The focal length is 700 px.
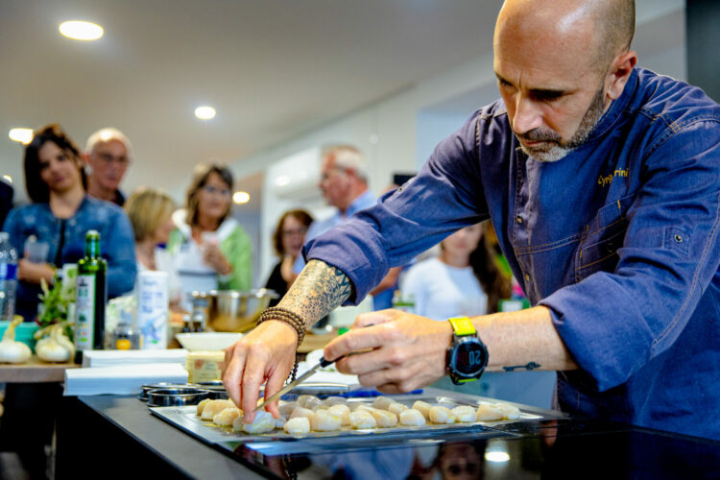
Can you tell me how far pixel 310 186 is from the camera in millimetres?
6297

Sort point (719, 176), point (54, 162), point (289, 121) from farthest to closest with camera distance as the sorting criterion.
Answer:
point (289, 121) > point (54, 162) > point (719, 176)

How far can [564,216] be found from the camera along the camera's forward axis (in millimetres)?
1028

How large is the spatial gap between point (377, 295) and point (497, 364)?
8.21ft

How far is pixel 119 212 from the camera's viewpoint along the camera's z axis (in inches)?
87.5

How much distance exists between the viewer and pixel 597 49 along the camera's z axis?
0.87 metres

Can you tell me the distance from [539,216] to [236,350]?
49 cm

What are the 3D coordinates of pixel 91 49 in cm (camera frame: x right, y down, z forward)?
(-170, -121, 446)

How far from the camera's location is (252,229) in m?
12.6

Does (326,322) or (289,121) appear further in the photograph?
(289,121)

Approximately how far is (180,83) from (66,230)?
313cm

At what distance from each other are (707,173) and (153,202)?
3.16 meters

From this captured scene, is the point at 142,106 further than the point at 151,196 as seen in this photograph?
Yes

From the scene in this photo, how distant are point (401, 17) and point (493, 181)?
2.94m

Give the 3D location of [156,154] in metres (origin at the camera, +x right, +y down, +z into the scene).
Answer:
(-2.22, -0.94, 7.70)

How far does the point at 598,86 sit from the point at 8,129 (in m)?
6.68

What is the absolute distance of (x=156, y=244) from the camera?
3.69 m

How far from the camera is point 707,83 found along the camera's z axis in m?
2.83

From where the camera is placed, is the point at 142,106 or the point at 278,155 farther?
the point at 278,155

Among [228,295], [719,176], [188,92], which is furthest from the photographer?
[188,92]

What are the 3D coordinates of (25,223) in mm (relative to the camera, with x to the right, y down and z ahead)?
(-1073, -54, 2260)

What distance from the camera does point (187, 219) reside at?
11.2ft

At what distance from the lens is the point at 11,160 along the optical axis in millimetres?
7855
